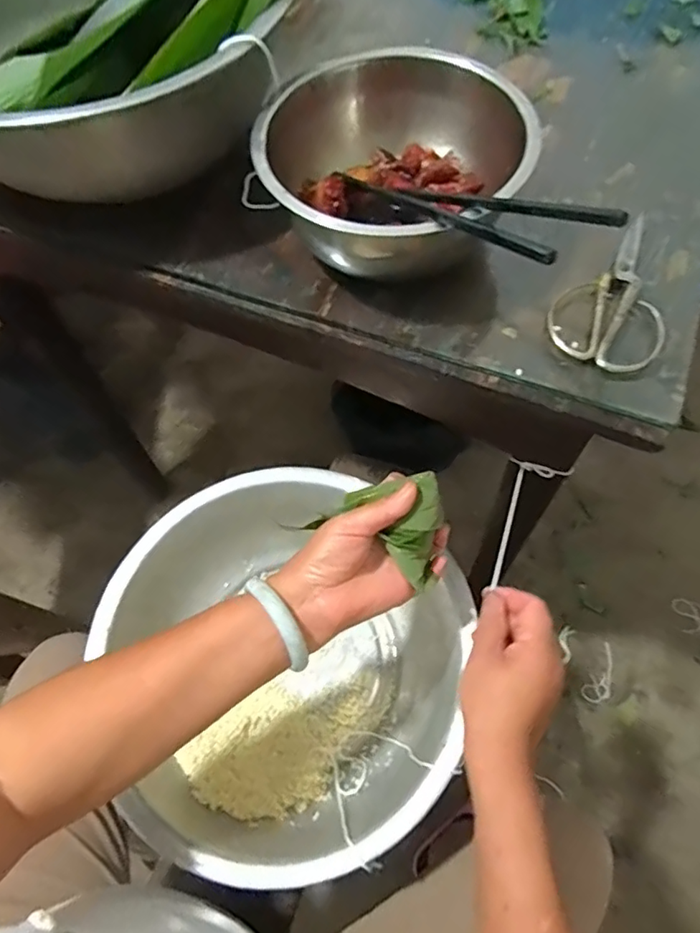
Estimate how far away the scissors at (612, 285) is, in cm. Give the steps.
Edge pixels: (637, 216), (637, 373)
Actual size across the view ≈ 11.4 cm
Size in the image = 373 - 216 = 157 px
Focal length ≈ 550 px
Distance from the camera = focal length × actual size / size in the image = 550 × 11.4 / 157 = 39.9 cm
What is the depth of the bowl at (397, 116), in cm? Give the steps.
Edge pixels: (250, 152), (541, 152)
Actual size across the view ≈ 21.1 cm
Size in the image = 541 - 250 = 291 px
Distance from the camera = focal length × actual size / size in the image = 550 × 21.1 / 291 = 39.9 cm
